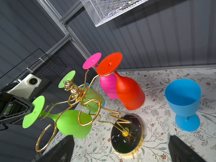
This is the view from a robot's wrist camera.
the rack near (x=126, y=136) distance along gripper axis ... 0.218 m
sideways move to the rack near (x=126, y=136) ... Right by 0.026 m
